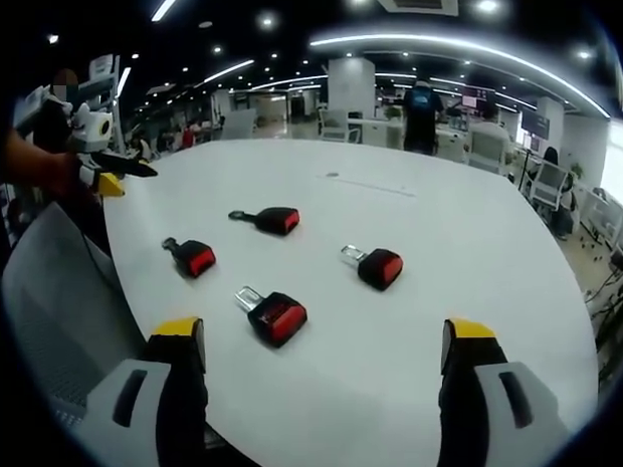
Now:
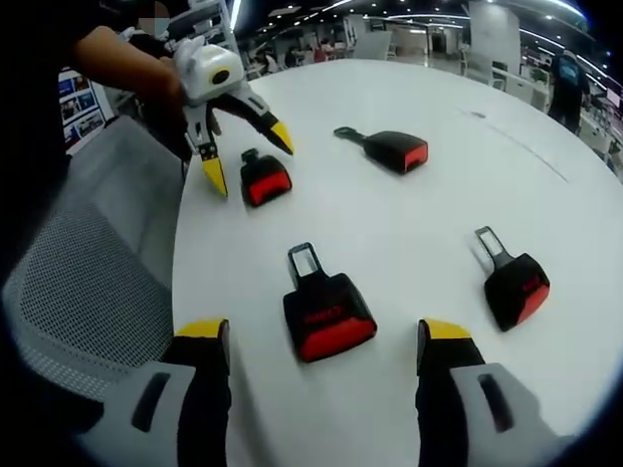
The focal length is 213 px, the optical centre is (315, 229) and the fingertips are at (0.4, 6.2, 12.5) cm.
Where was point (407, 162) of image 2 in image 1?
[287, 225]
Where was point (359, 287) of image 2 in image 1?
[286, 294]
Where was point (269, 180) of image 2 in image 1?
[202, 255]
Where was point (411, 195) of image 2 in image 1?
[294, 247]
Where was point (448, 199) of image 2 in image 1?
[319, 240]
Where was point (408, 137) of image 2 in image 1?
[284, 209]
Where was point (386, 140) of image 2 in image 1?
[269, 214]
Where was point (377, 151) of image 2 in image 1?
[264, 224]
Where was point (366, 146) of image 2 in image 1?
[256, 222]
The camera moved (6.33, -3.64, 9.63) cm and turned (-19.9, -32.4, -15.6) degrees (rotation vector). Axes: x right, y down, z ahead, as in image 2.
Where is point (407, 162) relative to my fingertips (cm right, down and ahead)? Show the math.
In image 1: (287, 225)
Lens distortion: too large to triangulate
Depth by eye ≈ 20.6 cm
Right of the camera ≈ 9.9 cm
Down from the camera ≈ -7.3 cm
From the fingertips = (right, down, depth) - fingertips = (9.9, -7.3, 20.6) - (0.4, 6.2, 12.5) = (9.5, -13.5, 8.1) cm
If I closed now, would that point be between the fingertips? no
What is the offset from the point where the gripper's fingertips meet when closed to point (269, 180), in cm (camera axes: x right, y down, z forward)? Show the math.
In image 1: (202, 255)
Lens distortion: too large to triangulate
Depth by eye ≈ 21.4 cm
Right of the camera ≈ -4.8 cm
Down from the camera ≈ -5.2 cm
From the fingertips = (right, down, depth) - fingertips = (-4.8, -5.2, 21.4) - (0.4, 6.2, 12.5) = (-5.2, -11.4, 8.9) cm
If I closed now, would that point be between the fingertips? no
